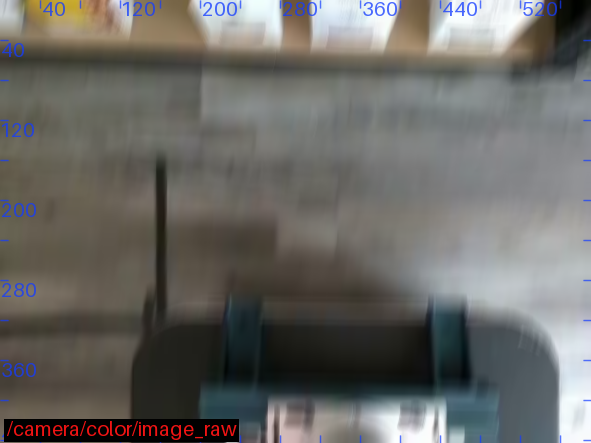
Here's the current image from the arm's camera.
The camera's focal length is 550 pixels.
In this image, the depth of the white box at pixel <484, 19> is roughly seventy-nine centimetres.
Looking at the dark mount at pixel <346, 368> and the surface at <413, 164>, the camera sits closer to the dark mount at pixel <346, 368>.
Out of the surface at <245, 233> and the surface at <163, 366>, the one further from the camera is the surface at <245, 233>.
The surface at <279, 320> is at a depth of sixty-five centimetres.
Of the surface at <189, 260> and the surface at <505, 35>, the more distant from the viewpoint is the surface at <189, 260>.
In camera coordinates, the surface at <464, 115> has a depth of one hundred centimetres.
